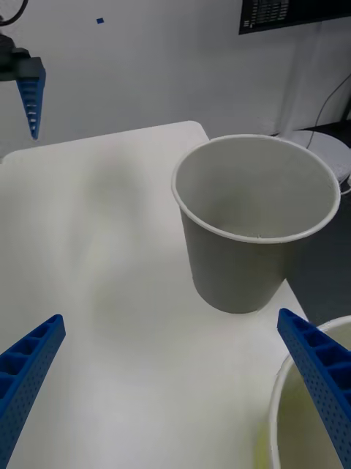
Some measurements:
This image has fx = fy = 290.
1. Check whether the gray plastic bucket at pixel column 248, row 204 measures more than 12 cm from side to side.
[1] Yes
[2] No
[1] Yes
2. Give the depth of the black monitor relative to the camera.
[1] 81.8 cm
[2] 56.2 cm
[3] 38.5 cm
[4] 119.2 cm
[4] 119.2 cm
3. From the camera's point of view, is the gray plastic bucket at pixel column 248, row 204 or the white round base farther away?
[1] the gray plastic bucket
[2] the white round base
[2] the white round base
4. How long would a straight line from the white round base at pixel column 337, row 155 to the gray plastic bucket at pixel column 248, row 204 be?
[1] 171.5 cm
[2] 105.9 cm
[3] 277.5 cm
[1] 171.5 cm
